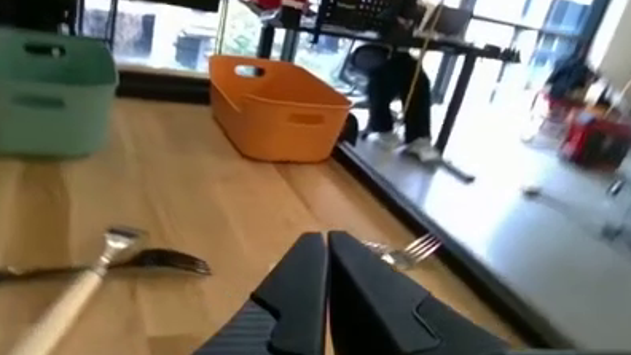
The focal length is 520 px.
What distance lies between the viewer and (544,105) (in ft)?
16.001

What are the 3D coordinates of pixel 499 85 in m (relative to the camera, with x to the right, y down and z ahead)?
(1.560, -0.791, 4.494)

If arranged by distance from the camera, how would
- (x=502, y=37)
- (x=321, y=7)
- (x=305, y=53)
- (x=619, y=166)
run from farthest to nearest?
1. (x=502, y=37)
2. (x=619, y=166)
3. (x=305, y=53)
4. (x=321, y=7)

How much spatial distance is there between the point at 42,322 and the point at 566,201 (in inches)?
139.25

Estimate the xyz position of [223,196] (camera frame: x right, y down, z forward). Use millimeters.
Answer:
(-91, 19, 507)

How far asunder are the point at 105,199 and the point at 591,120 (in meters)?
4.293

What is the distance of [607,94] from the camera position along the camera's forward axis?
15.864 ft

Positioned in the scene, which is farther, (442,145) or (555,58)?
(555,58)

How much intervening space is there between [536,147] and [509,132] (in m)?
0.292

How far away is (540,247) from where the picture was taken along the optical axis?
2.675m

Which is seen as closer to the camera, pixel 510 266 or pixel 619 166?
pixel 510 266

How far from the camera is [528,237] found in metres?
2.739

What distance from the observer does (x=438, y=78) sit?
3632 mm

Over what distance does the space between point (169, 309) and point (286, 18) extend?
7.333 feet

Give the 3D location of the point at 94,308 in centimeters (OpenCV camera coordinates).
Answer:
(-14.2, 8.4, 32.5)

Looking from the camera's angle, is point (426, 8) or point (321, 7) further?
point (426, 8)

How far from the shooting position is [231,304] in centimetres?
36.4

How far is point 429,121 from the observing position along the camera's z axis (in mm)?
3490

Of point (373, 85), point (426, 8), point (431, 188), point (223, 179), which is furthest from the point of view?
point (373, 85)

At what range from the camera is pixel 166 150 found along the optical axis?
0.574 metres

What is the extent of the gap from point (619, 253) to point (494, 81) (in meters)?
2.013

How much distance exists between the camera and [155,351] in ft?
1.004

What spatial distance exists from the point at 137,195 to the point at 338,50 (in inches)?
134.56
